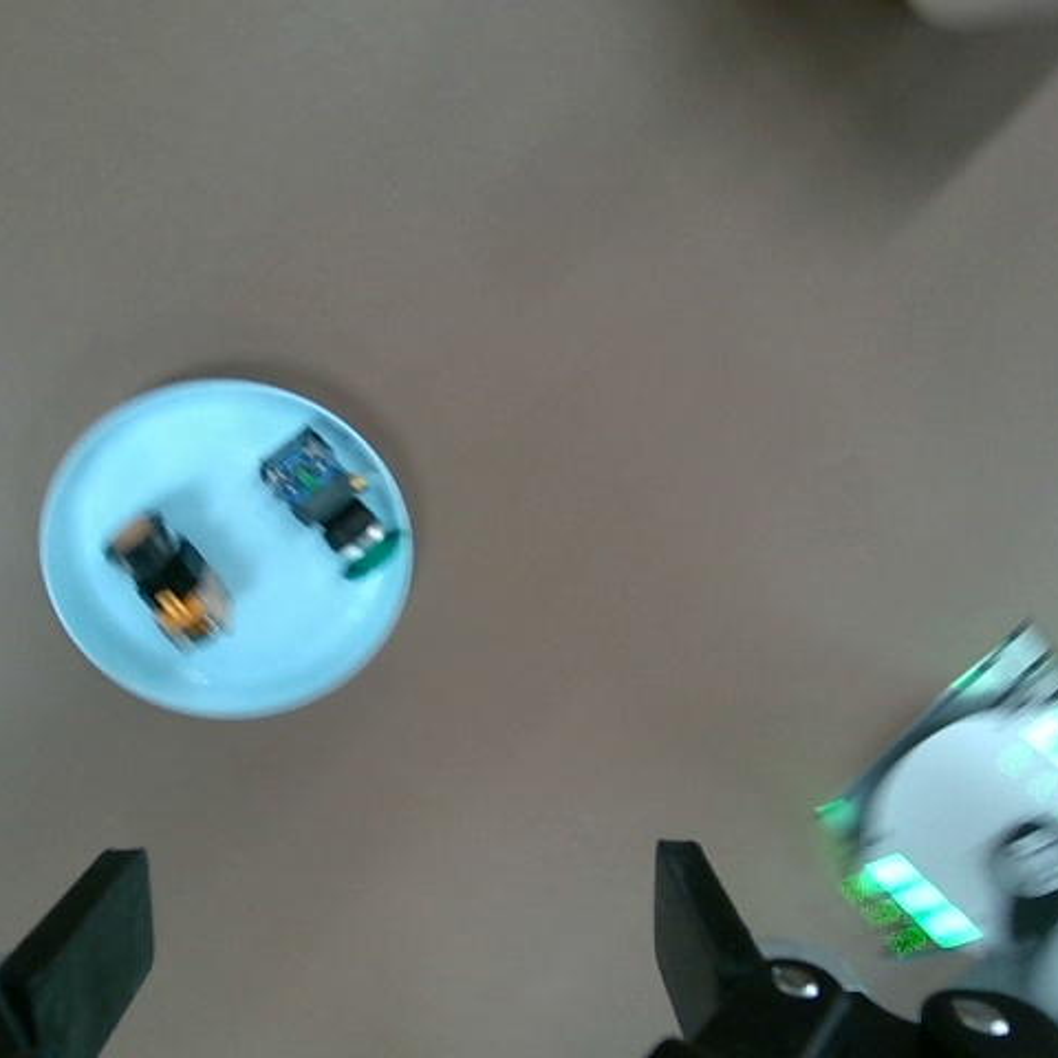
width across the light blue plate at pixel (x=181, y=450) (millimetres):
186
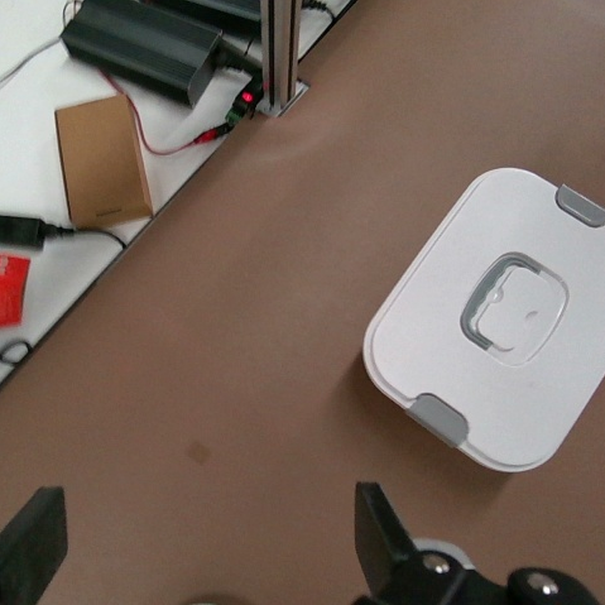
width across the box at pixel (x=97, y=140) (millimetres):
120
